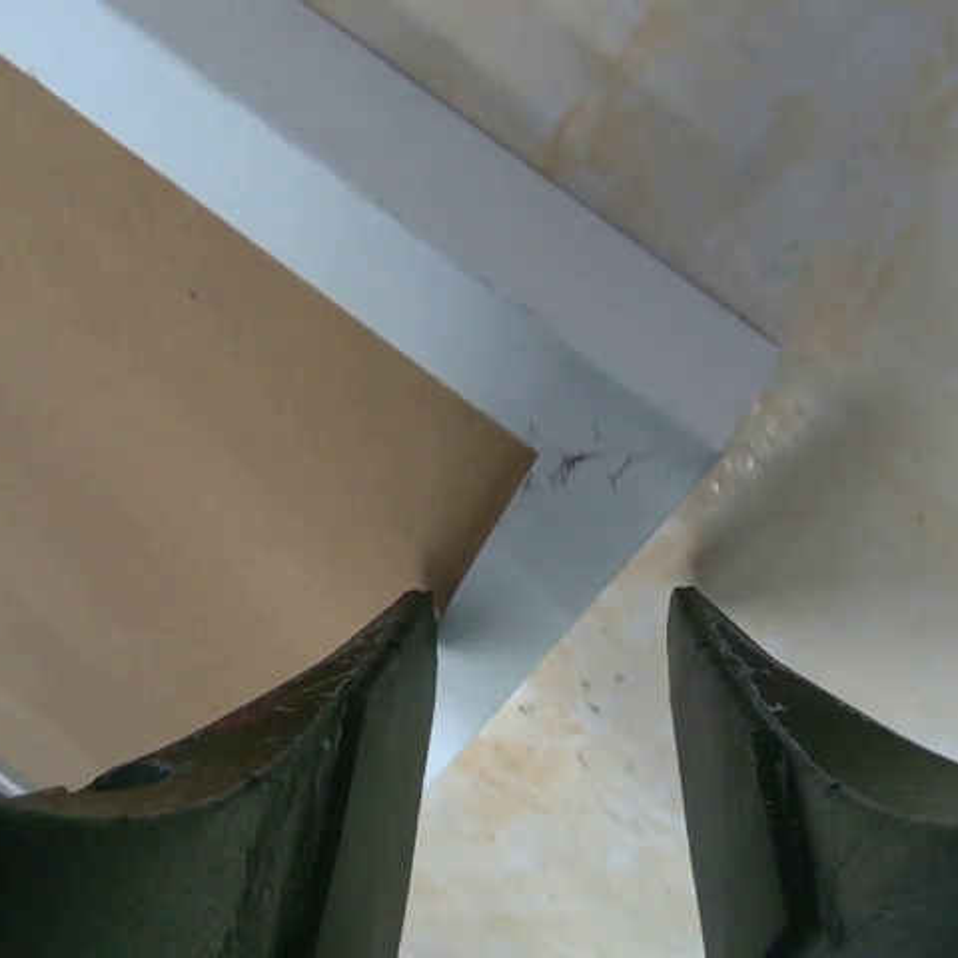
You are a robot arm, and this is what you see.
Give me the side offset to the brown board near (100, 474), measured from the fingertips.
left: 11.4 centimetres
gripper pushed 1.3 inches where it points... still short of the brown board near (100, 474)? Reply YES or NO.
YES
